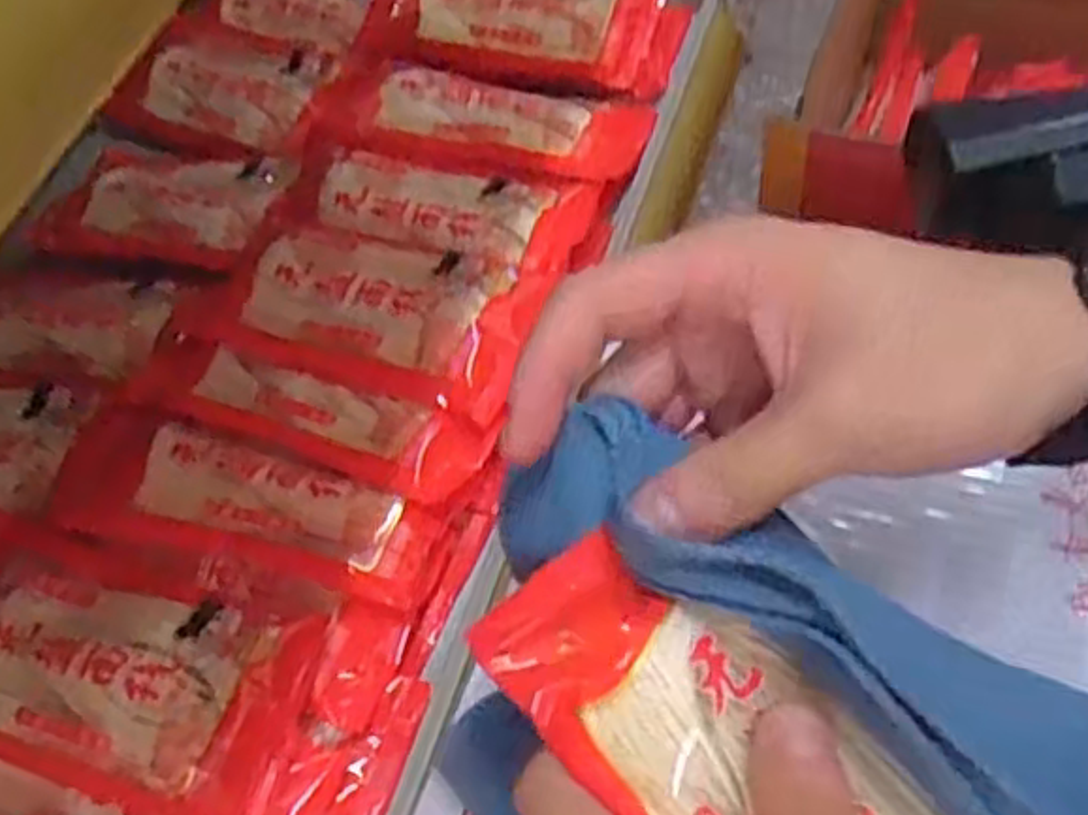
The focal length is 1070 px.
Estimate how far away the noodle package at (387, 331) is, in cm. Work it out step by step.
Edges: (234, 275), (507, 389)
True size ≈ 12.6 cm
Apparent size = sqrt((507 - 234)^2 + (389 - 275)^2) = 296 px
Depth = focal length * true size / apparent size = 1070 * 12.6 / 296 = 45.5 cm
